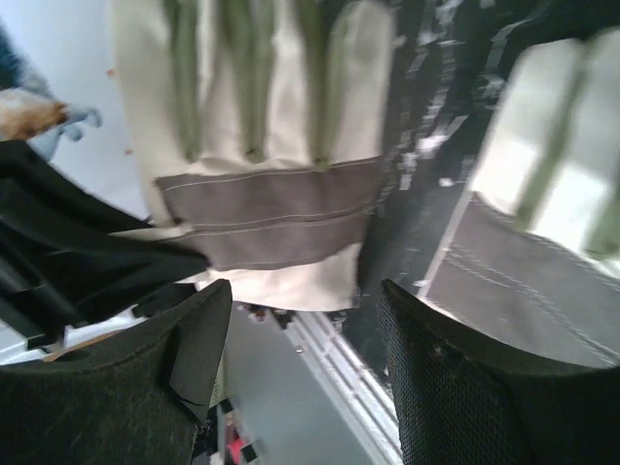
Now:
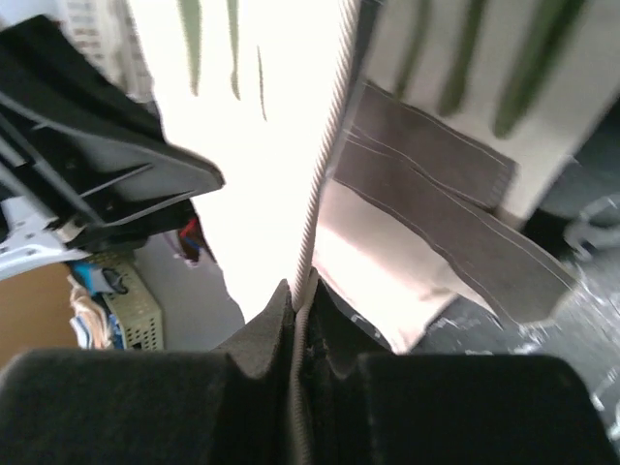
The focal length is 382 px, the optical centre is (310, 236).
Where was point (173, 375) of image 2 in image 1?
on the gripper
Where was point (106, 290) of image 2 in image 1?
hidden
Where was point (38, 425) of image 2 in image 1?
on the gripper
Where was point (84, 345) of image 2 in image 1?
hidden
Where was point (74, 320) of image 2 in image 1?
hidden
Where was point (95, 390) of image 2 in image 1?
on the gripper
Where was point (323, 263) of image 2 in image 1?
hidden
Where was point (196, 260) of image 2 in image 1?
[260, 315]
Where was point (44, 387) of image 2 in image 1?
on the gripper
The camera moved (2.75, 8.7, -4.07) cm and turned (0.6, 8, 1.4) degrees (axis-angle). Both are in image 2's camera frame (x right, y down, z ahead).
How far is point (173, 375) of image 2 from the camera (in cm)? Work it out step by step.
In image 1: it moves with the camera, so can't triangulate
Estimated depth ≈ 3.2 cm
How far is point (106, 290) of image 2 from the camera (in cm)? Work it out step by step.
In image 1: hidden, so can't triangulate
Estimated depth ≈ 72.0 cm
